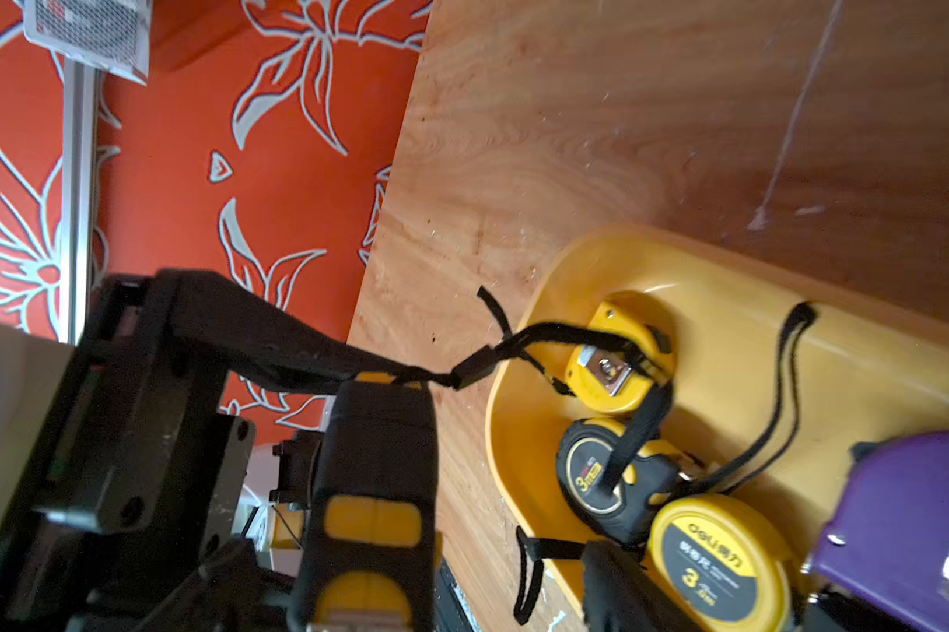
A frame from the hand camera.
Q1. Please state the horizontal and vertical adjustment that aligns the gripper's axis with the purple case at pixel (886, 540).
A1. 15.2 centimetres right and 2.5 centimetres down

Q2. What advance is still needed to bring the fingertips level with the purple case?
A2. Approximately 2.7 centimetres

